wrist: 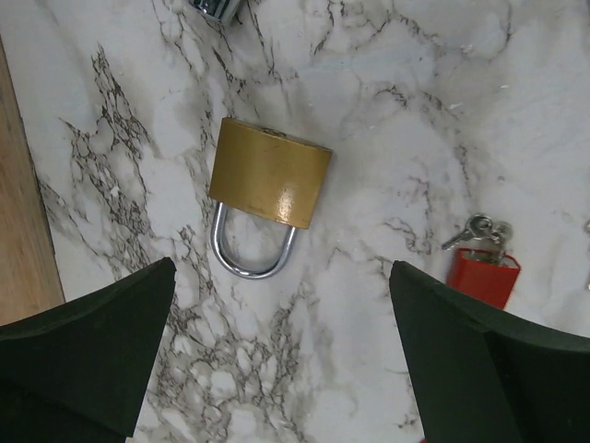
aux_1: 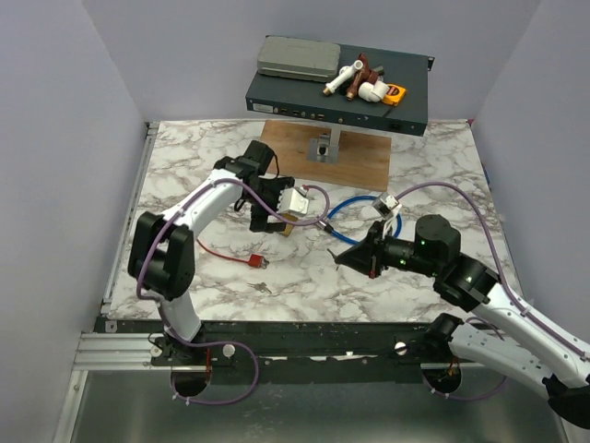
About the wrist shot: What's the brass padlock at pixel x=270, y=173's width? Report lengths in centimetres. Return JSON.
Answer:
{"answer_cm": 6.5}
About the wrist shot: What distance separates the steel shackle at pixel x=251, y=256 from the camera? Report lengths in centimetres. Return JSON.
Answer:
{"answer_cm": 25.2}
